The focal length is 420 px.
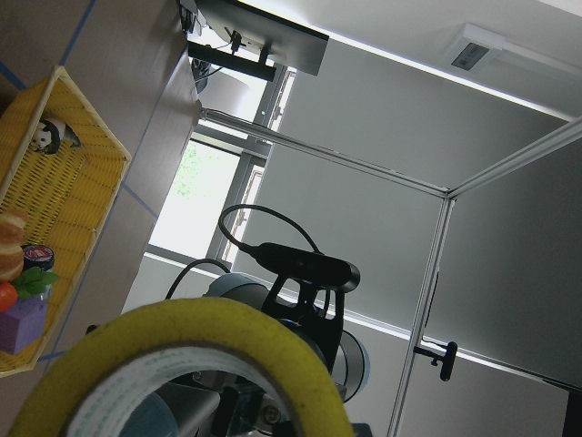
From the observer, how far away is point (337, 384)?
0.405 meters

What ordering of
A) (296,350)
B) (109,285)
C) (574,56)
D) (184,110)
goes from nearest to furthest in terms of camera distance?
(296,350) < (109,285) < (184,110) < (574,56)

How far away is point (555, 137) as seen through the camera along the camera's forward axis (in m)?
0.938

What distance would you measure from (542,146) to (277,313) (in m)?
0.887

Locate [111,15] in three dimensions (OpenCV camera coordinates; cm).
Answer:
(-29.4, -33.5, 68.8)

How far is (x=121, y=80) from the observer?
2.626 ft

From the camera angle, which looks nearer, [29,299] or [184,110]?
[29,299]

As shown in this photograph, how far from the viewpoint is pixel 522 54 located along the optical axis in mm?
2291

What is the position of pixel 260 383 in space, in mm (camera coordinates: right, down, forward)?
(-10, 52, 133)

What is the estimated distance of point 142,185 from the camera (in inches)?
43.89

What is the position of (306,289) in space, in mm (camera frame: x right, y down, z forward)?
(13, 59, 365)

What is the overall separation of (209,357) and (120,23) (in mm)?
756

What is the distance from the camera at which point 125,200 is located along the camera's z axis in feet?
3.357

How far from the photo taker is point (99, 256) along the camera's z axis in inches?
38.53

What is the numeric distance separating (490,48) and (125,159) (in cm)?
218.5

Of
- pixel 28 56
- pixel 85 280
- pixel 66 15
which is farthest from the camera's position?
pixel 85 280

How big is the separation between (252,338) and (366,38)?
2.652 m

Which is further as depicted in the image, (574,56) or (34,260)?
(574,56)

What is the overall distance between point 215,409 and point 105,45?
0.662 m

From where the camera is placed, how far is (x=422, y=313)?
4.496ft

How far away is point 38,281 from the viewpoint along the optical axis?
59.7 cm

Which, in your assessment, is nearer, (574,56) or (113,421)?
(113,421)

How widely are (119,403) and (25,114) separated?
469 millimetres
